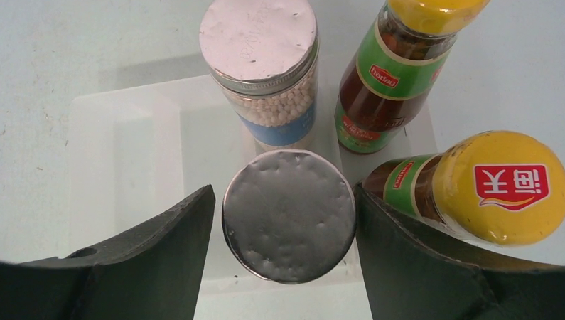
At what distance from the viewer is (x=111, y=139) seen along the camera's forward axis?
0.313 meters

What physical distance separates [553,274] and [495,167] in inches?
1.90

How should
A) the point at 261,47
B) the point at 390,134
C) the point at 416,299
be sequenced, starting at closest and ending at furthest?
the point at 416,299 → the point at 261,47 → the point at 390,134

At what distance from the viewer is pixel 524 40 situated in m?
0.288

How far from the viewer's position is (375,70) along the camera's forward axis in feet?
0.470

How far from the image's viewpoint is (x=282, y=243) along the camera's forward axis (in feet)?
0.393

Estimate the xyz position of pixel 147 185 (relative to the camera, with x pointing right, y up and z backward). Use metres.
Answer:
(-0.132, -0.025, -0.300)

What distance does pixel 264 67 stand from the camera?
14.1cm

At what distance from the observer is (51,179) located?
12.27 inches

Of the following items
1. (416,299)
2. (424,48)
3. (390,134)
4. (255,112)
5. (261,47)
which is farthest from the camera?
(390,134)

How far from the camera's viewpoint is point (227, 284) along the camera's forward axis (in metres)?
0.275

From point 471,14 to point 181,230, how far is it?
119mm

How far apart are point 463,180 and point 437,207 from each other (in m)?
0.015

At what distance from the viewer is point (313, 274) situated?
11.7 cm

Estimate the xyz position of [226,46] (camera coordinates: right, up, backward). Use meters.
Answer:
(-0.026, 0.054, -0.145)

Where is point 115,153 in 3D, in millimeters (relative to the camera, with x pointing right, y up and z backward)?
(-169, 6, -309)

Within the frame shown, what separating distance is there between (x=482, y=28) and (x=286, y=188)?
29.3 cm

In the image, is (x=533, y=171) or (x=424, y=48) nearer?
(x=533, y=171)

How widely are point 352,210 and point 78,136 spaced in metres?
0.312

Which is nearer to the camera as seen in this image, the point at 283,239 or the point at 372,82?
the point at 283,239

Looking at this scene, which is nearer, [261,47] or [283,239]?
[283,239]

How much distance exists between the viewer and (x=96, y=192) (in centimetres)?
30.4

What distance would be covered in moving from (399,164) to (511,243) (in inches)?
2.78
